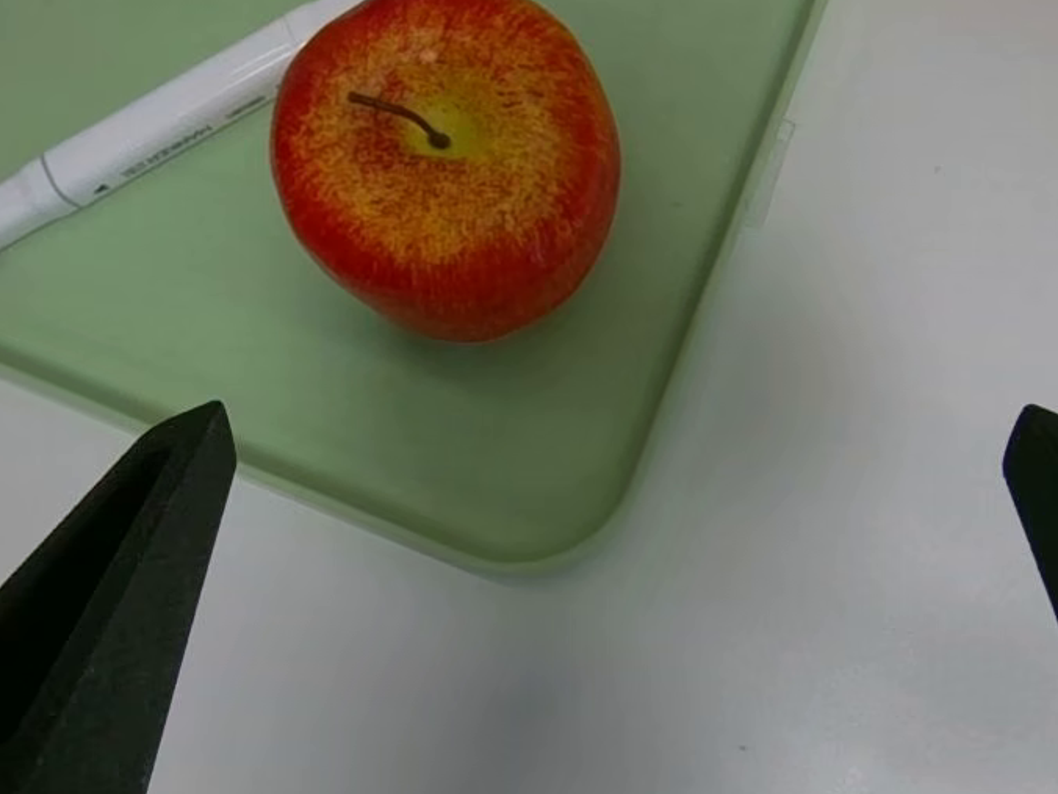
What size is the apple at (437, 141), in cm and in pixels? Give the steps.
Physical span ≈ 7.6 cm
Opposite edges: (354, 9), (546, 312)
Span in pixels = √((546 - 354)² + (312 - 9)²) = 359 px
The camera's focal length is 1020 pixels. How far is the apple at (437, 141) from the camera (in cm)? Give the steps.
Distance from the camera = focal length · physical span / span in pixels = 1020 · 7.6 / 359 = 21.6 cm
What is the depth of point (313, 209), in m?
0.21
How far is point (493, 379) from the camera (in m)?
0.28
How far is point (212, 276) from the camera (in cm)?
29.1
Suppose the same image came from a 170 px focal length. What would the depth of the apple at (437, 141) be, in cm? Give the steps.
Distance from the camera = focal length · physical span / span in pixels = 170 · 7.6 / 359 = 3.6 cm
